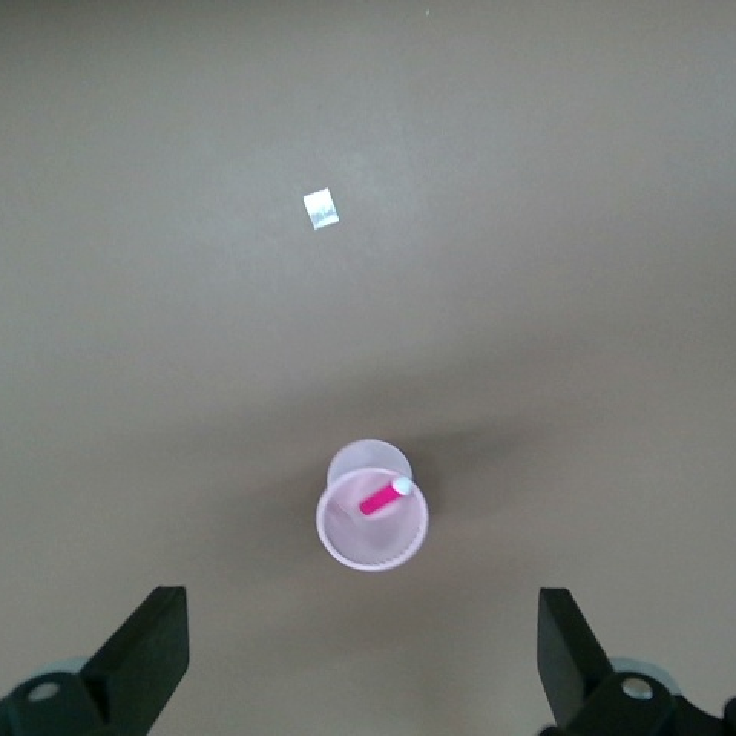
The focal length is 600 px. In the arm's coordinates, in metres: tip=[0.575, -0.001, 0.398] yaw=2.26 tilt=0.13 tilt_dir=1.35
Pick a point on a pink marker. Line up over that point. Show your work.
Pink marker: at (384, 496)
Going straight down, the gripper lands at: (358, 361)
Gap right in the image ~ 0.018 m
Gap up in the image ~ -0.104 m
Image right, in the arm's axes = (cos(yaw), sin(yaw)) = (cos(2.26), sin(2.26)) = (-0.636, 0.772)
Image up, in the arm's axes = (-sin(yaw), cos(yaw)) = (-0.772, -0.636)
Move = gap right * image right + gap up * image up = 0.018 * (-0.636, 0.772) + (-0.104) * (-0.772, -0.636) = (0.069, 0.080) m
New position = tip + move = (0.575, -0.001) + (0.069, 0.080) = (0.644, 0.079) m
Distance to move = sqrt(0.069**2 + 0.080**2) = 0.106 m
Already lined up (within 0.02 m)? 0.106 >= 0.02, so no
